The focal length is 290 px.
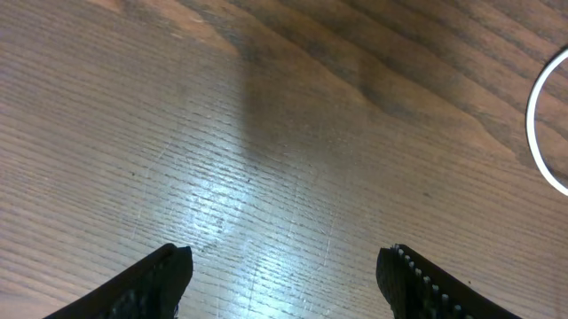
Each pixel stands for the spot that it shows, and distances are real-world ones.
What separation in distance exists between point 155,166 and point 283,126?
0.244 ft

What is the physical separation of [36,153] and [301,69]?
0.152 metres

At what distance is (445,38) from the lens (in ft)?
0.470

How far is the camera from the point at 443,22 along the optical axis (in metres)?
0.141

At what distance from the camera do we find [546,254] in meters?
0.173

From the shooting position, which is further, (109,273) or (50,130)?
(109,273)

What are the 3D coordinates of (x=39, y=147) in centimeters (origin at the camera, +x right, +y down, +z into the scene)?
(-13.6, -0.7, 15.7)

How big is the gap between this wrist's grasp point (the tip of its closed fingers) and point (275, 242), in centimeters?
7.8

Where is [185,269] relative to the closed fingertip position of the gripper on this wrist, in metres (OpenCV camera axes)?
(-0.035, 0.005, 0.006)

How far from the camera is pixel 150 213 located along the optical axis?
6.55 inches

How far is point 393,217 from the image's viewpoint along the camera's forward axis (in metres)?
0.167

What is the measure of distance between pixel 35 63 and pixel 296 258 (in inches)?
6.92

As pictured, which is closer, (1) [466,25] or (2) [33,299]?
(1) [466,25]

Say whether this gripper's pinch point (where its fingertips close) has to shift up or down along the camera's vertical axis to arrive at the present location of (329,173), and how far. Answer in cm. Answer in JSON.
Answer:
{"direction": "up", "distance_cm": 2.6}

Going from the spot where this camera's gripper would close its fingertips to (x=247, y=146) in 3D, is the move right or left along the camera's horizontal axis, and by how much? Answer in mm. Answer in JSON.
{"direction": "left", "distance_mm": 20}

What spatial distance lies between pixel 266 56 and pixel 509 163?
0.479 feet

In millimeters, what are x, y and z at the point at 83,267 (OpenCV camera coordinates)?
(-125, 66, 175)

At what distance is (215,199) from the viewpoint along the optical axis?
164 millimetres

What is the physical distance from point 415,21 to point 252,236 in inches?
5.67

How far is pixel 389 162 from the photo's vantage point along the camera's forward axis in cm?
15.9

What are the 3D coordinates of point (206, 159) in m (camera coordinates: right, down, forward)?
(-0.044, -0.001, 0.159)

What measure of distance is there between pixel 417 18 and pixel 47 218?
0.231 m

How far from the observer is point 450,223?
16.8 centimetres

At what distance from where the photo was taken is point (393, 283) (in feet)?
0.308
